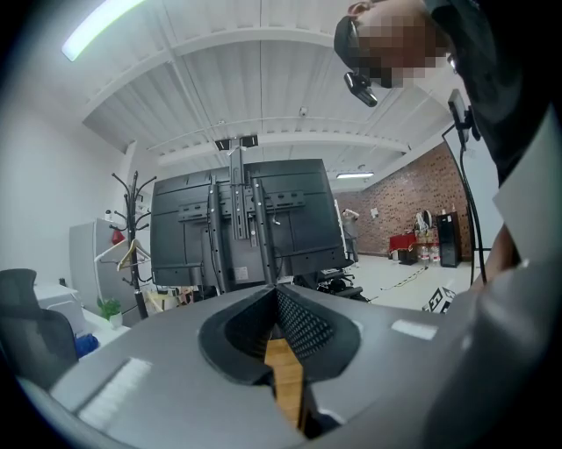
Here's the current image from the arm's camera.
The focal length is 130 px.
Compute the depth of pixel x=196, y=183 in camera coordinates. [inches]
27.0 in.

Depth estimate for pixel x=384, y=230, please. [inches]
133.5 in.

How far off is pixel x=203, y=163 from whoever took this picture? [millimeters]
2259 mm.

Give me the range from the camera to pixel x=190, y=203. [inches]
23.3 in.

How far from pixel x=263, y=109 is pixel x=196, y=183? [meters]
1.518 m.

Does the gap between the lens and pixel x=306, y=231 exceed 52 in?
No.

